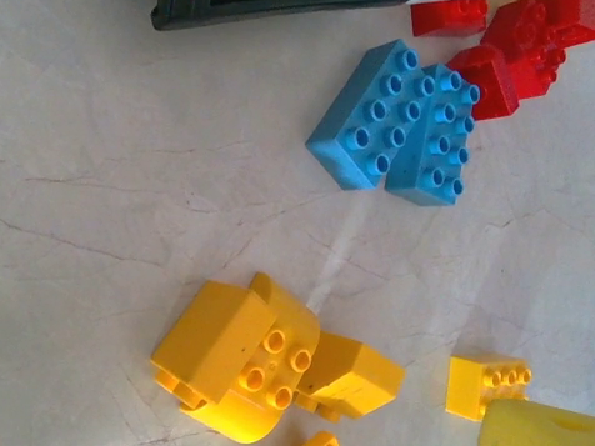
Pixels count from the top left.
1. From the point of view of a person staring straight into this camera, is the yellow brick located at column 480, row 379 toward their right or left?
left
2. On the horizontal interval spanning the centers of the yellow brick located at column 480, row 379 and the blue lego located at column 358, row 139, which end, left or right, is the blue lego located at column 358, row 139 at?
left
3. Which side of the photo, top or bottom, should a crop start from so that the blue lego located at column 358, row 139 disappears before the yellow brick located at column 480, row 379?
top
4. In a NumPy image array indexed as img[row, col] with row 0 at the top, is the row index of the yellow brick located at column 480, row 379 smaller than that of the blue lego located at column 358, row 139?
no
